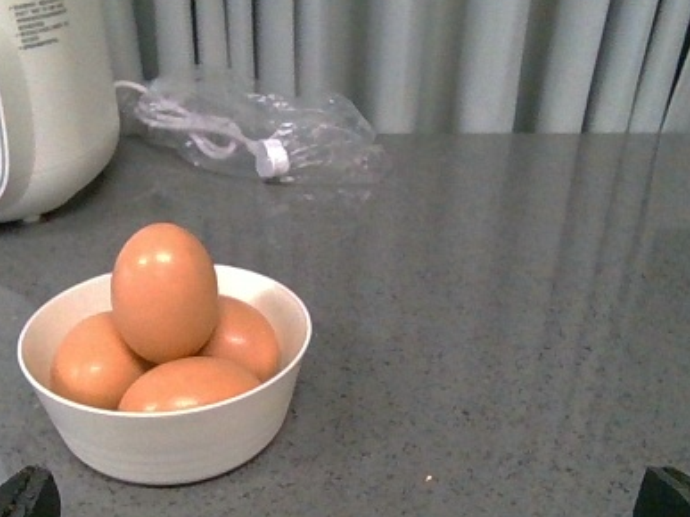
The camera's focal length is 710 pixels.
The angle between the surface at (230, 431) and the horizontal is 75 degrees.
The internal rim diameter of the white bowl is 108 mm.
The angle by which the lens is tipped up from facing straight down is 65 degrees.
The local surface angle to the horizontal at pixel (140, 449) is 75 degrees.
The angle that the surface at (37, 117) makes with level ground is 88 degrees.
